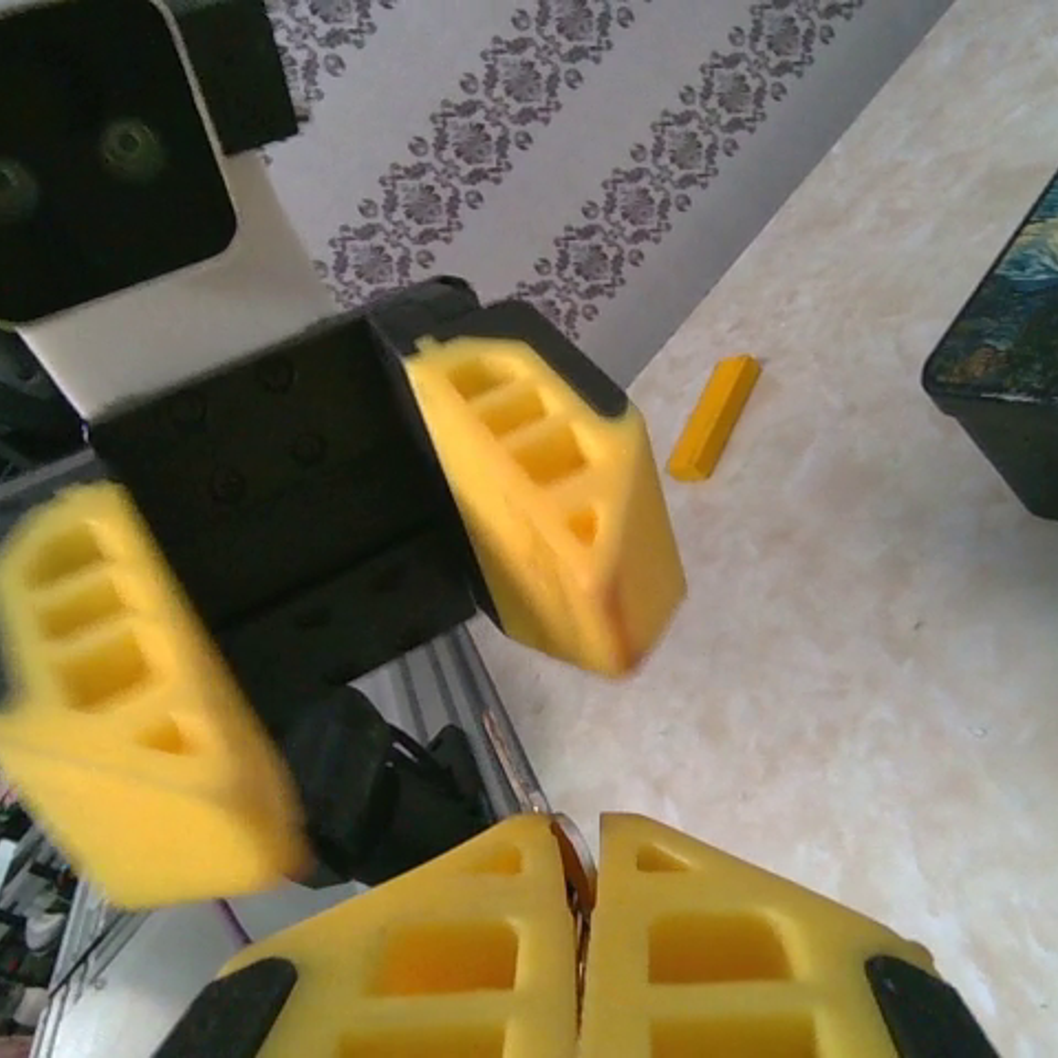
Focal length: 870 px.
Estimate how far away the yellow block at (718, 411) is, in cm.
58.4
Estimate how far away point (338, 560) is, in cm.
17.2
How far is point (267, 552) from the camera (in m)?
0.164
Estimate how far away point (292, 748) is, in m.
0.421
